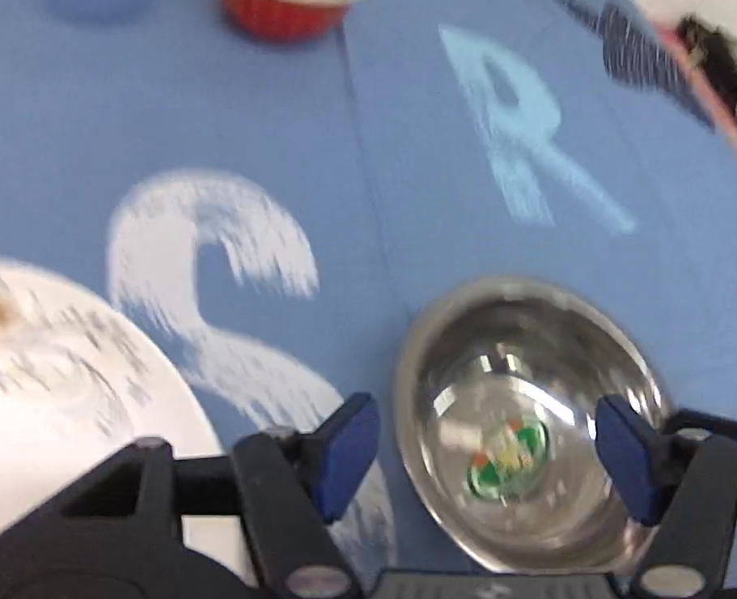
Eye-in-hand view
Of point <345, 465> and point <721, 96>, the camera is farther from point <721, 96>.
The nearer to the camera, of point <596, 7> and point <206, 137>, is point <206, 137>.
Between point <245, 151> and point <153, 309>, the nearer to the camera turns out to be point <153, 309>.
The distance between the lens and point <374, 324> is 29 centimetres.
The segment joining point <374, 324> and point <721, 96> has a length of 85 centimetres.
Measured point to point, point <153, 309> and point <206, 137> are 11 centimetres apart.
